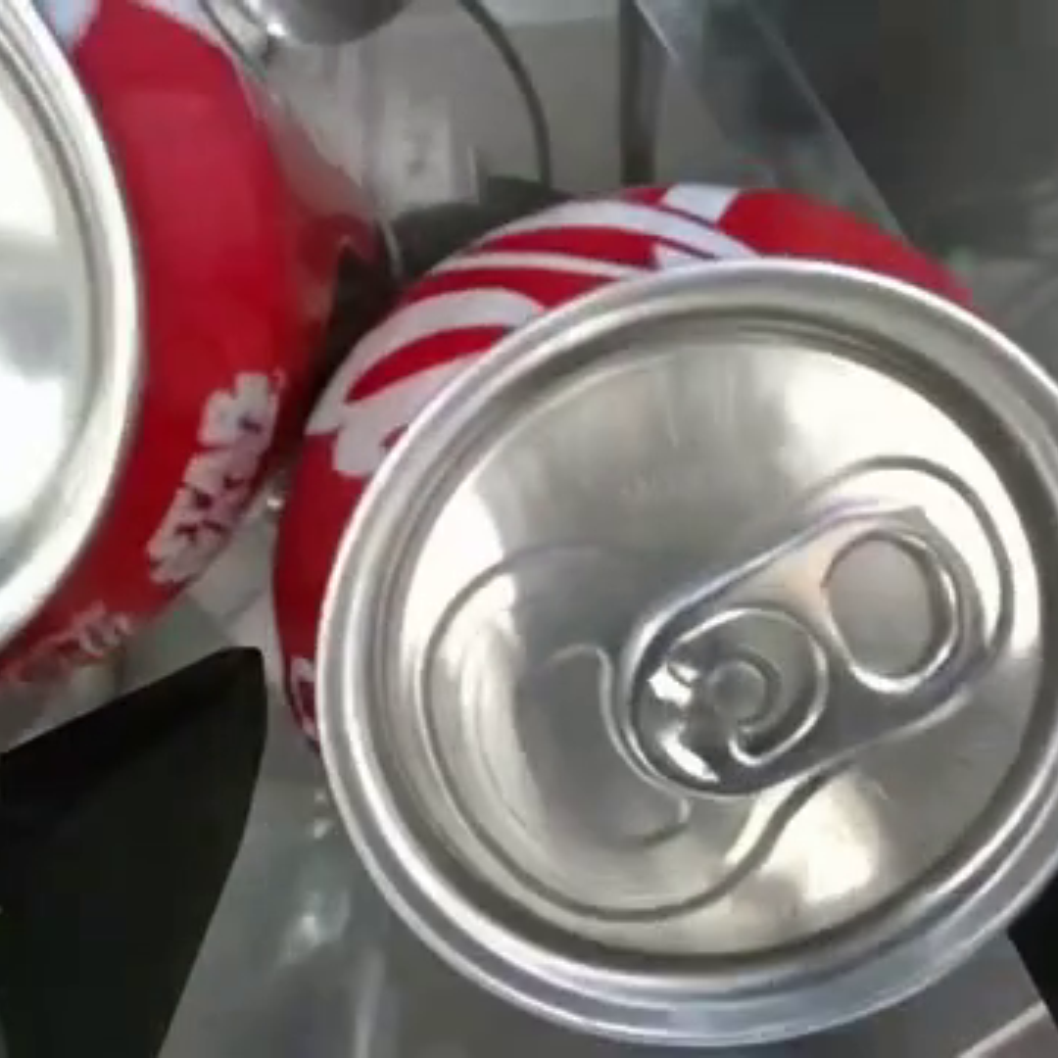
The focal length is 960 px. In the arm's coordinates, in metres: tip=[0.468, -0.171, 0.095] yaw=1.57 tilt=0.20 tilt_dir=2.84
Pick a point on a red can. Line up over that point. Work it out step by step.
Red can: pixel (721, 706)
Where the gripper would land: (600, 704)
Gap right in the image ~ 0.001 m
Gap up in the image ~ 0.015 m
Image right, in the arm's axes = (cos(yaw), sin(yaw)) = (cos(1.57), sin(1.57)) = (0.001, 1.000)
Image up, in the arm's axes = (-sin(yaw), cos(yaw)) = (-1.000, 0.001)
Move = gap right * image right + gap up * image up = 0.001 * (0.001, 1.000) + 0.015 * (-1.000, 0.001) = (-0.015, 0.001) m
New position = tip + move = (0.468, -0.171) + (-0.015, 0.001) = (0.453, -0.170) m
Distance to move = sqrt((-0.015)**2 + 0.001**2) = 0.015 m
Lined up already (within 0.02 m)? 0.015 < 0.02, so yes
